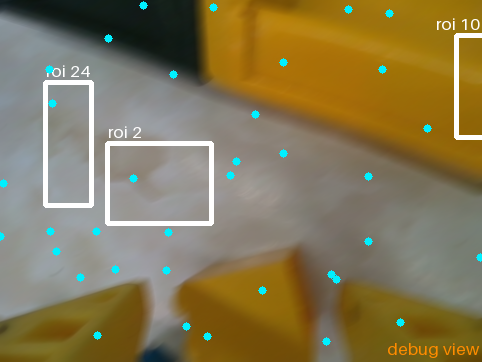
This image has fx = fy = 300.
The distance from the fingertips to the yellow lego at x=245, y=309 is 0.5 centimeters.
